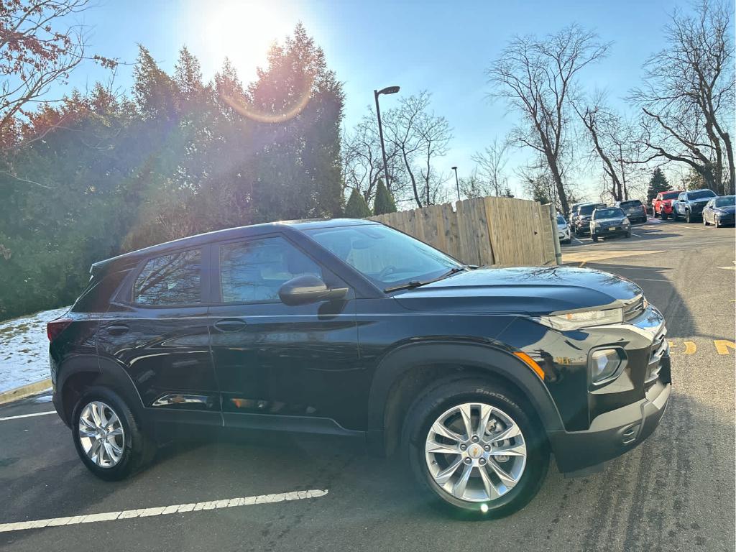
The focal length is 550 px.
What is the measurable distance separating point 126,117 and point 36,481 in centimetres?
1350

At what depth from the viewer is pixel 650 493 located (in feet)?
10.2

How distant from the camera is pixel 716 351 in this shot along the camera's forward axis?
566 cm

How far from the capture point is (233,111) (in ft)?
58.6

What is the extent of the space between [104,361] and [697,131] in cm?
4750

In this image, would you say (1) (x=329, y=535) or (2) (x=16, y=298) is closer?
(1) (x=329, y=535)

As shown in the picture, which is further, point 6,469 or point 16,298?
point 16,298

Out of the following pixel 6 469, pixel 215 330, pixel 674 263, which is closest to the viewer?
pixel 215 330

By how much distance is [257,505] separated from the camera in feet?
11.7

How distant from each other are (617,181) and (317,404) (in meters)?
58.5

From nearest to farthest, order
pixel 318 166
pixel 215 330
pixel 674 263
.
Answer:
1. pixel 215 330
2. pixel 674 263
3. pixel 318 166

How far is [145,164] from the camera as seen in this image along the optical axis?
599 inches

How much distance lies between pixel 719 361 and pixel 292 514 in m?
4.35

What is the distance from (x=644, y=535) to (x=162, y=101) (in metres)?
17.0

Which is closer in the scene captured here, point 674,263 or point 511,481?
point 511,481

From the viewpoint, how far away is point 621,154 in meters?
48.8

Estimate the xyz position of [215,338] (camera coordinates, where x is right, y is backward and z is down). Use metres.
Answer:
(-1.03, -3.70, 0.43)

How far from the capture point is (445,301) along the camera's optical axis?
10.1ft

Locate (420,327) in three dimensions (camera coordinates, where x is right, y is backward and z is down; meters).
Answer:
(0.29, -3.03, 0.29)

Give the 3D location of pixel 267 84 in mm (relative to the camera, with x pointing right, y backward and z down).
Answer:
(-3364, -18172, -6382)

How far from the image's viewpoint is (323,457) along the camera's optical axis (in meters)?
4.22

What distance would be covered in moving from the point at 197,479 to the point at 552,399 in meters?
2.74

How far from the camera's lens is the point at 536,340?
281cm
